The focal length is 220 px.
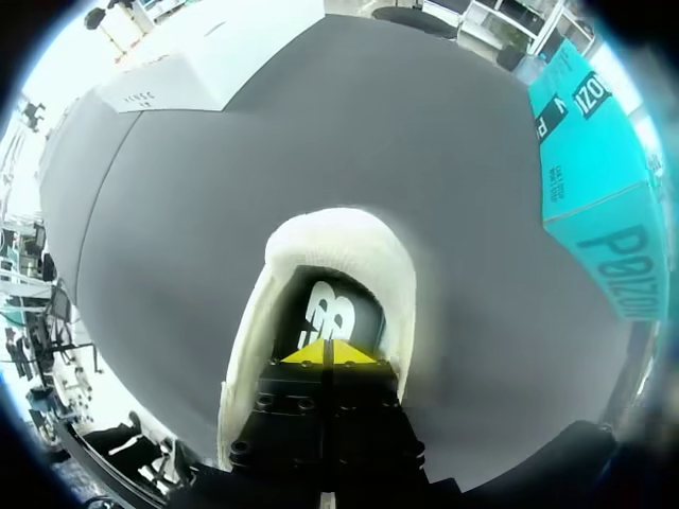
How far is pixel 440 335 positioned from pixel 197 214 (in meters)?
0.241

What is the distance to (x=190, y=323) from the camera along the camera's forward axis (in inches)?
6.77

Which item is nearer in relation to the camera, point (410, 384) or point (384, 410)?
point (384, 410)

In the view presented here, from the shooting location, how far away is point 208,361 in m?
0.167

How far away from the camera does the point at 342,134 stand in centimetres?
18.5

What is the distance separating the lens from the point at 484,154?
17.5 centimetres

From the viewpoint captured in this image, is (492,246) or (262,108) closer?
(492,246)

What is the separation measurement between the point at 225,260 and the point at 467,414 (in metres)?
0.267

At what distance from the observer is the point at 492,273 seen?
161 mm

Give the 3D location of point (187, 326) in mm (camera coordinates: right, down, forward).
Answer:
(-137, 65, 172)

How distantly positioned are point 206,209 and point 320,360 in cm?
17.3

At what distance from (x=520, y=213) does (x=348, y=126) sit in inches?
7.62

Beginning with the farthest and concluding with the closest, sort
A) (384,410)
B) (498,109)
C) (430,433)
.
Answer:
(498,109) → (430,433) → (384,410)

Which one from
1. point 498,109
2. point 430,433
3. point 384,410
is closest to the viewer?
point 384,410

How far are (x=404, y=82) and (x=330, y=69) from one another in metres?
0.089

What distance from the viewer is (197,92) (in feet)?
0.544

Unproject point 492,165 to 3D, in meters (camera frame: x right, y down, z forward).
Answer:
(0.164, -0.094, 0.173)

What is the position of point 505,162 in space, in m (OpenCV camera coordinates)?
(0.187, -0.102, 0.172)

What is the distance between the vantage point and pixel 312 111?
19.0 centimetres

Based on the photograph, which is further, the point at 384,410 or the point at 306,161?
the point at 306,161

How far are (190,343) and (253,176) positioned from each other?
16.7cm

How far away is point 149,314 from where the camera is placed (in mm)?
177

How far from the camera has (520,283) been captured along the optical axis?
0.515 feet
